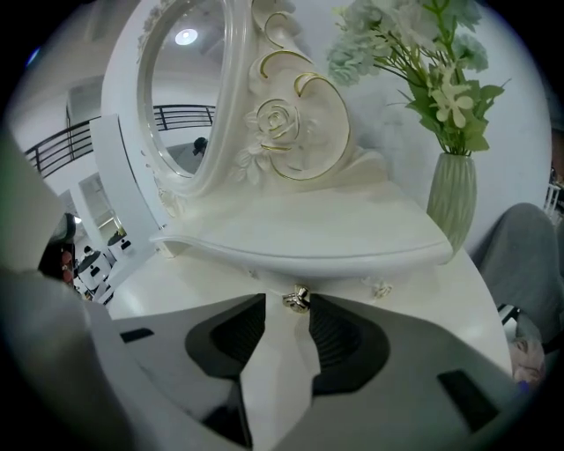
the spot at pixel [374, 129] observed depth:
11 cm
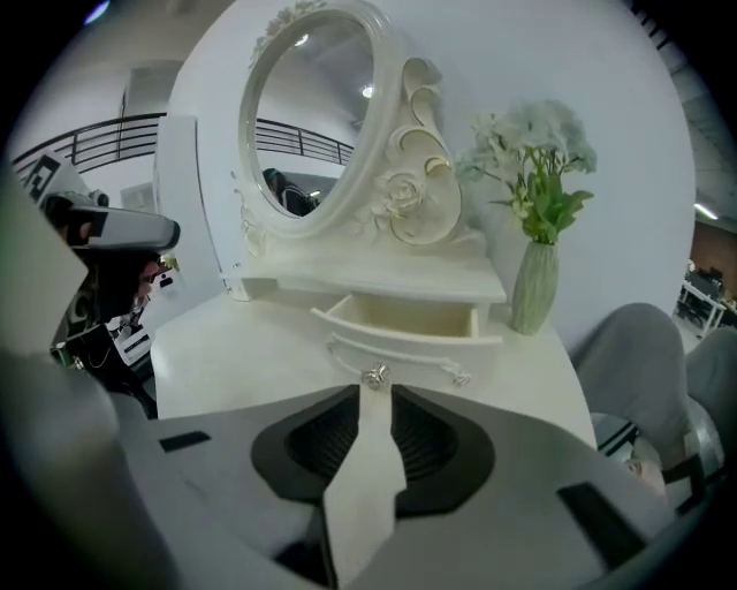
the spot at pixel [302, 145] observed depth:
254 cm
